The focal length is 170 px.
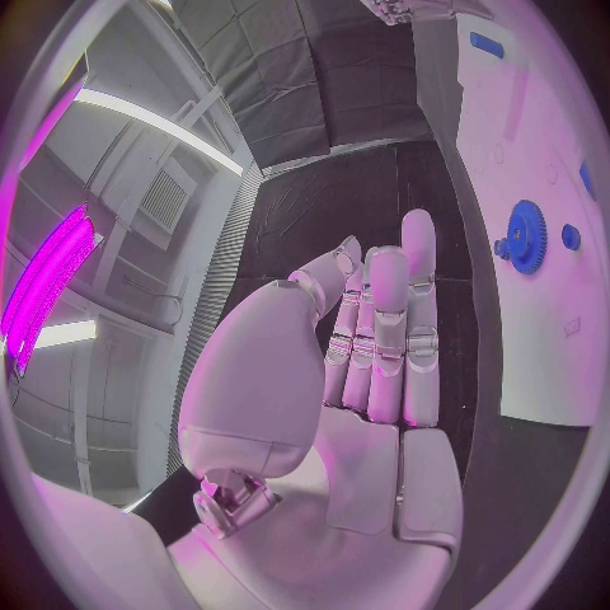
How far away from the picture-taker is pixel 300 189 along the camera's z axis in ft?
3.619

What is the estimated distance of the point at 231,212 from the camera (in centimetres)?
150.7

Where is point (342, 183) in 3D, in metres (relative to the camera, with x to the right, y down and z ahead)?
(0.208, -0.606, 0.946)

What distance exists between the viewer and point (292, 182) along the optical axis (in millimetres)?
1171

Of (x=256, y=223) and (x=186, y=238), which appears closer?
(x=256, y=223)

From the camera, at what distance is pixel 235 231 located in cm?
136.5

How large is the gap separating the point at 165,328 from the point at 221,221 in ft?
3.448

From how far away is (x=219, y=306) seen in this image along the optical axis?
3.925ft

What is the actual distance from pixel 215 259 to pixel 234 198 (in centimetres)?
59.7

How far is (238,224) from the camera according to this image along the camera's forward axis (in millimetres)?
1380

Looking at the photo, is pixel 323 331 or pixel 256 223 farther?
pixel 256 223

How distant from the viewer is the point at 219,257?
4.520 feet

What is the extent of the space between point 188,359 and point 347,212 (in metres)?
1.501

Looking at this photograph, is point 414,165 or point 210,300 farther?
point 210,300

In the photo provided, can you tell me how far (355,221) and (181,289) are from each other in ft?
5.567

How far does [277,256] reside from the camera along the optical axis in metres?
1.024

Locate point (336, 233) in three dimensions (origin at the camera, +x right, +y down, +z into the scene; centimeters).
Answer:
(14.6, -31.3, 87.4)
